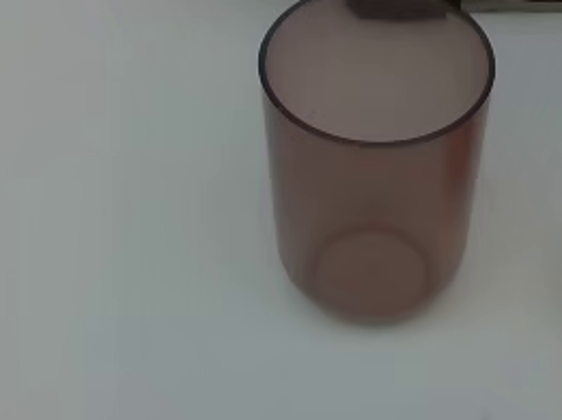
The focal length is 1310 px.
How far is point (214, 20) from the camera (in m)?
0.529
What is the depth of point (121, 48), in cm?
51.8
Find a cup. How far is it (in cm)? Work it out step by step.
Location: (373, 154)
Endpoints: (268, 156), (479, 156)
Size in pixels = 479 - 268 = 211 px
True size ~ 6.4 cm
Distance from the camera = focal length * true size / size in pixels = 1310 * 6.4 / 211 = 39.7 cm
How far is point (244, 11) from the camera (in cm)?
53.3
